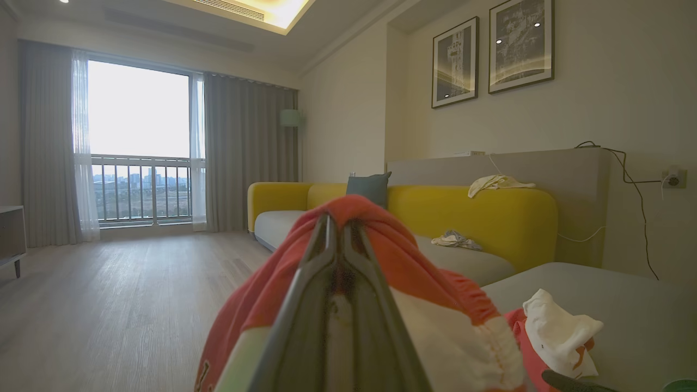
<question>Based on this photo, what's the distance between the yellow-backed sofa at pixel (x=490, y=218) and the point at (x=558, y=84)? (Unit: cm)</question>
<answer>Approximately 99.6 cm</answer>
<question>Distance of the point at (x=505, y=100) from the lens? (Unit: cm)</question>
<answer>Approximately 183.1 cm</answer>
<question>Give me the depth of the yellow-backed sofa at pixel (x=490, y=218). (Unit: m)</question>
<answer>Approximately 1.315 m</answer>
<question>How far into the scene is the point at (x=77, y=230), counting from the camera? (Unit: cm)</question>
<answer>Approximately 256.9 cm</answer>
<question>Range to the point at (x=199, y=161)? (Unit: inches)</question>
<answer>Approximately 130.8 in</answer>
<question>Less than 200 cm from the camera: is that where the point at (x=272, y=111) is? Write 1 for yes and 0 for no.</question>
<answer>0</answer>
